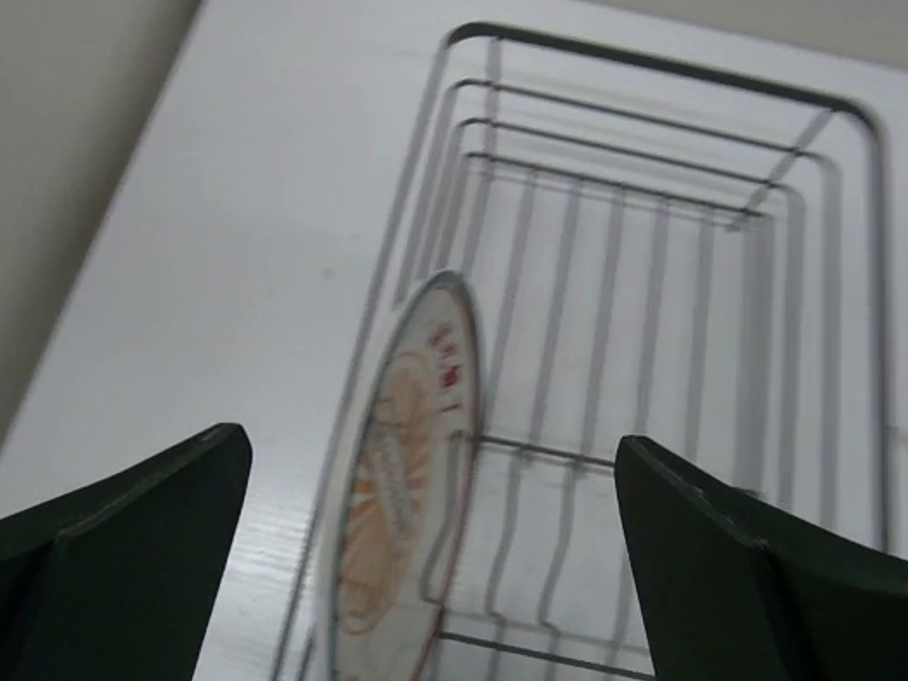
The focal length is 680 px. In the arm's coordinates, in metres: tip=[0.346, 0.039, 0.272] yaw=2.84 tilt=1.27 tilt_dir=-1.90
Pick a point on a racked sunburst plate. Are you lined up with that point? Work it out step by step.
Racked sunburst plate: pixel (399, 487)
Spot straight below the gripper: (407, 566)
Offset right in the picture ≈ -0.006 m
Offset up in the picture ≈ 0.026 m
Picture right, in the arm's axes = (cos(yaw), sin(yaw)) = (cos(2.84), sin(2.84)) = (-0.955, 0.297)
Picture up, in the arm's axes = (-sin(yaw), cos(yaw)) = (-0.297, -0.955)
Move = offset right × picture right + offset up × picture up = -0.006 × (-0.955, 0.297) + 0.026 × (-0.297, -0.955) = (-0.002, -0.027) m
Target = tip + move = (0.346, 0.039) + (-0.002, -0.027) = (0.344, 0.012) m
Distance to move = √((-0.002)² + (-0.027)²) = 0.027 m
Lined up (within 0.02 m)? 0.027 ≥ 0.02, so no
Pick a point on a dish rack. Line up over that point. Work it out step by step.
Dish rack: pixel (661, 227)
Spot straight below the gripper: (407, 566)
Offset right in the picture ≈ 0.167 m
Offset up in the picture ≈ 0.230 m
Picture right, in the arm's axes = (cos(yaw), sin(yaw)) = (cos(2.84), sin(2.84)) = (-0.955, 0.297)
Picture up, in the arm's axes = (-sin(yaw), cos(yaw)) = (-0.297, -0.955)
Move = offset right × picture right + offset up × picture up = 0.167 × (-0.955, 0.297) + 0.230 × (-0.297, -0.955) = (-0.228, -0.170) m
Target = tip + move = (0.346, 0.039) + (-0.228, -0.170) = (0.118, -0.131) m
Distance to move = √((-0.228)² + (-0.170)²) = 0.284 m
Lined up before the move (within 0.02 m)? 0.284 ≥ 0.02, so no
